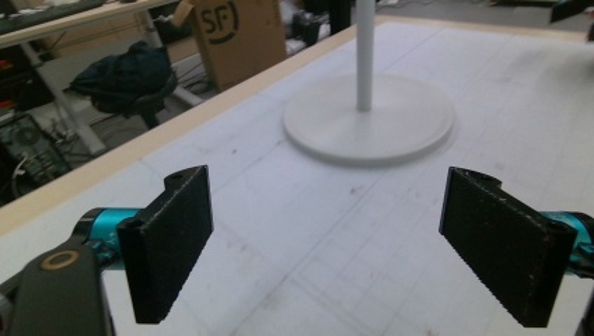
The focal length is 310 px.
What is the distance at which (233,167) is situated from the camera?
0.345 m

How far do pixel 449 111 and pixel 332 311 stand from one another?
27.6 cm

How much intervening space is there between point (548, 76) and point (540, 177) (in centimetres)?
23.4

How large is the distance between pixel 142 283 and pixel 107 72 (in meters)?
1.187

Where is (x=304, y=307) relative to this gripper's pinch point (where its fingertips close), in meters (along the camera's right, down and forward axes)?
(-0.004, 0.091, 0.100)

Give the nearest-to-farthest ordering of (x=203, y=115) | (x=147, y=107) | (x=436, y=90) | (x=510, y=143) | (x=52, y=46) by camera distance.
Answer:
1. (x=510, y=143)
2. (x=436, y=90)
3. (x=203, y=115)
4. (x=147, y=107)
5. (x=52, y=46)

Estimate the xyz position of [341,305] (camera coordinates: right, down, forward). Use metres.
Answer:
(0.031, 0.096, 0.211)

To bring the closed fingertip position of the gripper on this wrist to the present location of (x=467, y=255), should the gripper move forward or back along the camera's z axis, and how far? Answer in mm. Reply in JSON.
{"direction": "back", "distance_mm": 23}

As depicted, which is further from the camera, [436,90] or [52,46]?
[52,46]

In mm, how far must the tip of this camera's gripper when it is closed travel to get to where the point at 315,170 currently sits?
212

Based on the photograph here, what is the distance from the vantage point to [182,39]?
2536mm

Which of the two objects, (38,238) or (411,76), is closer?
(38,238)

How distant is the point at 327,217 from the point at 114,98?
3.388 ft

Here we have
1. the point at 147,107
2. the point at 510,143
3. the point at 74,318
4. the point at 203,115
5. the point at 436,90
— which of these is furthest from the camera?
the point at 147,107

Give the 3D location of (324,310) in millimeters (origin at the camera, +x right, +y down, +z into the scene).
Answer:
(19, 99, 210)

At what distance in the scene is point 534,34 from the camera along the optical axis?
569mm

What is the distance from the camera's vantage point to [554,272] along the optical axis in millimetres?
63

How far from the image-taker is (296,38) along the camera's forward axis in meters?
2.565

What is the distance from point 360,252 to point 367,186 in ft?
0.250

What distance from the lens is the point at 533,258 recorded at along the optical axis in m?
0.065

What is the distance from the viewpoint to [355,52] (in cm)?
57.0

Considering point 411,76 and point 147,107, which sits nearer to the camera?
point 411,76

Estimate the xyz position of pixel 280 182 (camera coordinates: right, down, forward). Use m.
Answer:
(-0.017, 0.015, 0.317)

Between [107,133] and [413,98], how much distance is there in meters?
1.808

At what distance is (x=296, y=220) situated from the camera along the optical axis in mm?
276

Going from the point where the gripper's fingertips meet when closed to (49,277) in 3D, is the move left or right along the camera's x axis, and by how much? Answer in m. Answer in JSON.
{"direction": "left", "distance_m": 0.054}

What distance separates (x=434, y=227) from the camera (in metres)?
0.252
